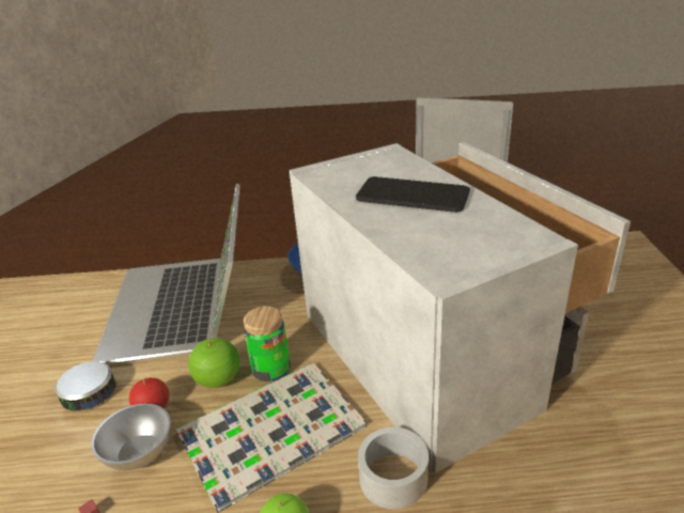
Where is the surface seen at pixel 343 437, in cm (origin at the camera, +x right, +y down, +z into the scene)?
(0.3, 26.9, 82.8)

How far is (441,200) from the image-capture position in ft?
2.597

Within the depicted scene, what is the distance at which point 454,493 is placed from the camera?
2.427 feet

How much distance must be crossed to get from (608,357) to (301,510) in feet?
1.906

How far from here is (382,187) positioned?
2.752ft

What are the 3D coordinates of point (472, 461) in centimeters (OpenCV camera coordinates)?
(18.6, 29.1, 78.0)

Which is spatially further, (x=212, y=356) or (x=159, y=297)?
(x=159, y=297)

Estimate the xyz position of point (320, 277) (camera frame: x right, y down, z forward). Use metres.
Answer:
(-0.036, 0.035, 0.948)

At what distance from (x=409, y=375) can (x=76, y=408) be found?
1.791 ft

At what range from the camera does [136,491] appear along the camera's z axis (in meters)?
0.786

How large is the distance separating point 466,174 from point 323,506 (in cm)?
62.8

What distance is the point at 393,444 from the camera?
0.787 metres

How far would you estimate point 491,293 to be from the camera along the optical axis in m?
0.643

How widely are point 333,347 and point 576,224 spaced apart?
46.0 cm

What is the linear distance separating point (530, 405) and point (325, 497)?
325 millimetres

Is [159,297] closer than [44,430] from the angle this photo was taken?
No

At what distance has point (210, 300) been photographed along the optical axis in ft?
3.706

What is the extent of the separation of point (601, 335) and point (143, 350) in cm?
82.4

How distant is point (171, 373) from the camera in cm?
97.9

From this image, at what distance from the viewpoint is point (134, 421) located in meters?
0.865
